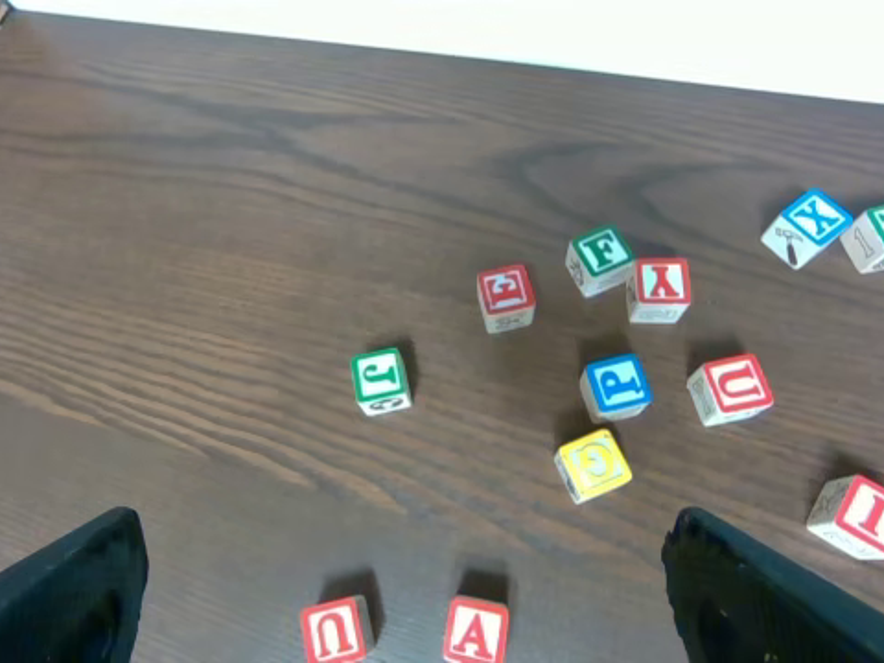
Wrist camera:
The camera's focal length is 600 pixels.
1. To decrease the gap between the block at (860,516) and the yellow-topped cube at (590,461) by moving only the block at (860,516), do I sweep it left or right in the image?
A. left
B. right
A
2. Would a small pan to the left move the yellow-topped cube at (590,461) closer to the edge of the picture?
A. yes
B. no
A
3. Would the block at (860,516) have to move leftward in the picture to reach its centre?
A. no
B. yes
B
